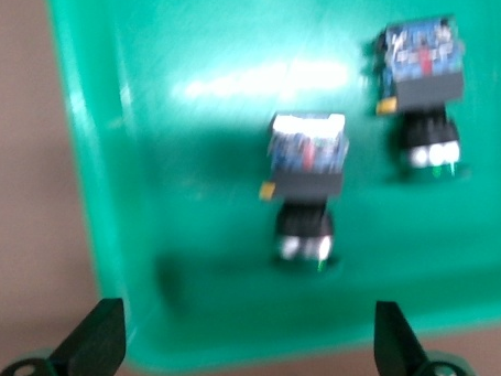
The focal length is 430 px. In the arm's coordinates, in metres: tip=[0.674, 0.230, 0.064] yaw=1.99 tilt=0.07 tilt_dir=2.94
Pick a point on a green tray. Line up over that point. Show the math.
Green tray: at (211, 12)
Spot straight below the gripper: (256, 260)
Gap right in the picture ≈ -0.021 m
Gap up in the picture ≈ 0.131 m
Picture right, in the arm's axes = (cos(yaw), sin(yaw)) = (cos(1.99), sin(1.99)) = (-0.407, 0.913)
Picture up, in the arm's axes = (-sin(yaw), cos(yaw)) = (-0.913, -0.407)
Move = gap right × picture right + gap up × picture up = -0.021 × (-0.407, 0.913) + 0.131 × (-0.913, -0.407) = (-0.111, -0.072) m
Target = tip + move = (0.674, 0.230) + (-0.111, -0.072) = (0.563, 0.158) m
Length of the move = √((-0.111)² + (-0.072)²) = 0.132 m
Lined up before moving (within 0.02 m)? 0.132 ≥ 0.02, so no
